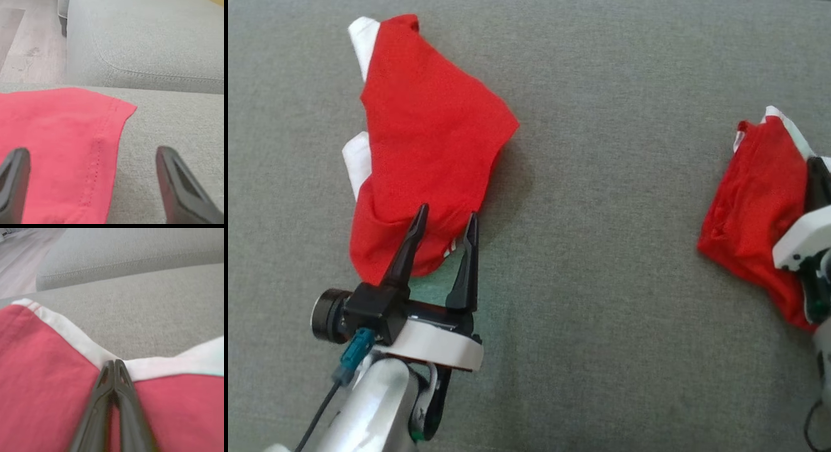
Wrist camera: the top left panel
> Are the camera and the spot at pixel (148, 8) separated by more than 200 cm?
no
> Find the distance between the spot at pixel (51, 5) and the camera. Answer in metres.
2.420 m
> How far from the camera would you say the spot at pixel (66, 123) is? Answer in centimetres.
19.1 cm
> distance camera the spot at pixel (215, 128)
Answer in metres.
0.316 m
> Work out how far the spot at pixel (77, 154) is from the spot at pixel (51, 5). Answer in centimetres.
242.8 cm
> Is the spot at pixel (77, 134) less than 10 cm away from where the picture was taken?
no
